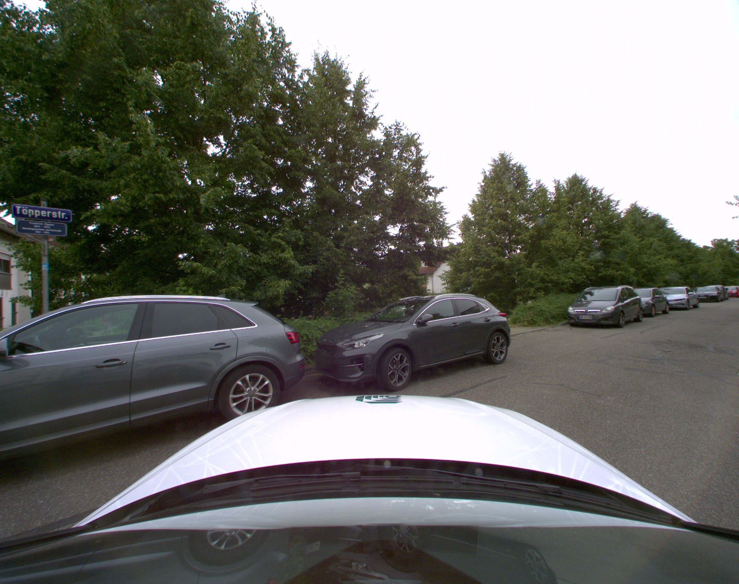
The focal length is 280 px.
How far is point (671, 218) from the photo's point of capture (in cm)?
3918

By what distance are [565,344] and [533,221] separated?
12389 mm

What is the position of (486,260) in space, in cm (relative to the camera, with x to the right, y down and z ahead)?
(641, -167, 1590)

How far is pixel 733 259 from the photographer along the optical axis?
6002 cm

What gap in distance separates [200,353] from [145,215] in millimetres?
4043

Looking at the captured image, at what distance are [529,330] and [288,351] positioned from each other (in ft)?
32.3

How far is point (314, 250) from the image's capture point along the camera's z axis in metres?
8.60

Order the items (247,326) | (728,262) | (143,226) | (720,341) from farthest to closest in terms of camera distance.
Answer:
(728,262) → (720,341) → (143,226) → (247,326)

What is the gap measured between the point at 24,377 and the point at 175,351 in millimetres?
1034

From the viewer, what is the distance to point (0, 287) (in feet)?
55.8

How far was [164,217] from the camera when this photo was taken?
17.6 feet

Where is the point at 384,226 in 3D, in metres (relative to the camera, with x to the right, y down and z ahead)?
(0.33, -2.11, 9.20)

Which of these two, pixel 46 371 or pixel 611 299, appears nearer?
pixel 46 371

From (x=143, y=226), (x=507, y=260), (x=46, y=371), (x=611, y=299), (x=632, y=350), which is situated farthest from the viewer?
(x=507, y=260)

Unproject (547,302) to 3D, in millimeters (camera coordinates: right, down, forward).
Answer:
(8284, 592, 13270)

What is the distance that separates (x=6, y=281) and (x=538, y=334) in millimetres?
30389

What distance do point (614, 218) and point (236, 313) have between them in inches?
1035

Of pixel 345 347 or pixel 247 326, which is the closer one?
pixel 247 326

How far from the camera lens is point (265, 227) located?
853 cm

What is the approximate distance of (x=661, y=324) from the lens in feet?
34.8

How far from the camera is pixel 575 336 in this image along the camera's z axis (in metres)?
8.79

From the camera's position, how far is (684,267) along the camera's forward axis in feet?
119

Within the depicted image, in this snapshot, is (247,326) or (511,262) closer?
(247,326)
